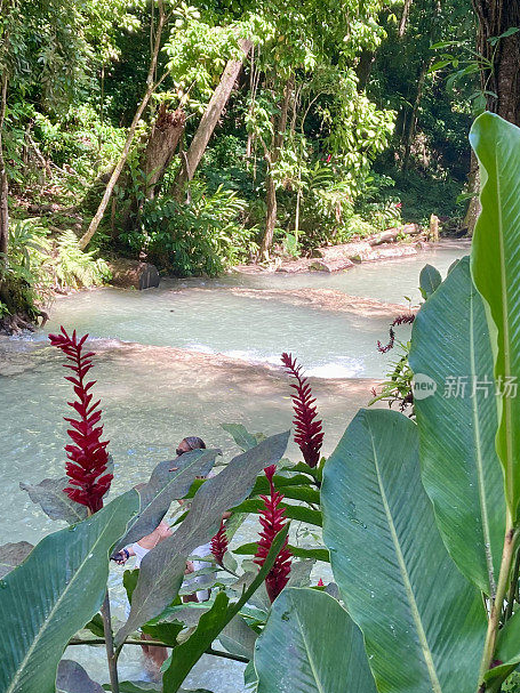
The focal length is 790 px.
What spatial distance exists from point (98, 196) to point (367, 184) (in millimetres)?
6249

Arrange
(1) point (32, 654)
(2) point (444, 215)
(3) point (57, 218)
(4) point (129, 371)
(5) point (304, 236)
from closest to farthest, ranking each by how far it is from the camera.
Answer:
(1) point (32, 654), (4) point (129, 371), (3) point (57, 218), (5) point (304, 236), (2) point (444, 215)

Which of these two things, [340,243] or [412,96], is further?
[412,96]

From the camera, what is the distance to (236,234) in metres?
11.8

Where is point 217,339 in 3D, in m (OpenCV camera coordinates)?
(-0.41, -0.06, 7.65)

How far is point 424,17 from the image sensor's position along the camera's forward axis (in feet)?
58.7

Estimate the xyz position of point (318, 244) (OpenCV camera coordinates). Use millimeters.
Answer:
(962, -1672, 13069)

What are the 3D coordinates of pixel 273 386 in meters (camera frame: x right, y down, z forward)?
(0.10, 0.30, 5.84)

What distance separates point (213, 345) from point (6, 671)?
22.9 feet

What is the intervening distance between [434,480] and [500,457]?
0.10 meters

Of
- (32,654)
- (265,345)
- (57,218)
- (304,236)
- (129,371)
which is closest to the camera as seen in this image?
(32,654)

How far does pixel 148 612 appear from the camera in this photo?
61 cm

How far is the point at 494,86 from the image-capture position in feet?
7.83

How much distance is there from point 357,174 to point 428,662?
13101mm

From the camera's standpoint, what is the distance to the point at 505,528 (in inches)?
17.9

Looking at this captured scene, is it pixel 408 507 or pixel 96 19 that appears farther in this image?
pixel 96 19

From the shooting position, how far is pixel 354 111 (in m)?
12.3

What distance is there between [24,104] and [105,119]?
6.24ft

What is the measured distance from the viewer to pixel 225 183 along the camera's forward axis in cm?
1281

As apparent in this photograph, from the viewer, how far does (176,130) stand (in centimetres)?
1046

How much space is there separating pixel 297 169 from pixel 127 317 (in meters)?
5.01

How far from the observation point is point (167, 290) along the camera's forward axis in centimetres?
992
